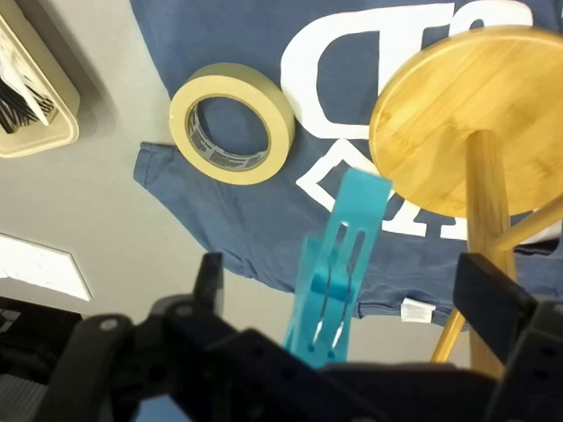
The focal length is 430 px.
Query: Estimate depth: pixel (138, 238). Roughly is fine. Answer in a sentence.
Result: From the viewpoint of this photo, pixel (138, 238) is 23 in away.
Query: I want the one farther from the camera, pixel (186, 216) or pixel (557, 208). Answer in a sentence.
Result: Seen from the camera, of pixel (186, 216) and pixel (557, 208) the further one is pixel (186, 216).
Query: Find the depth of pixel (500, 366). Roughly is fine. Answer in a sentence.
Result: Along the camera's viewing axis, pixel (500, 366) is 8 in out.
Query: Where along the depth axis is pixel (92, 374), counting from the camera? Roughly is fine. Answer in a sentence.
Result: Along the camera's viewing axis, pixel (92, 374) is 3 in out.
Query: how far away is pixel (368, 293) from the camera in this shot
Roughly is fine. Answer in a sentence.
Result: Seen from the camera, pixel (368, 293) lies at a depth of 20 in.
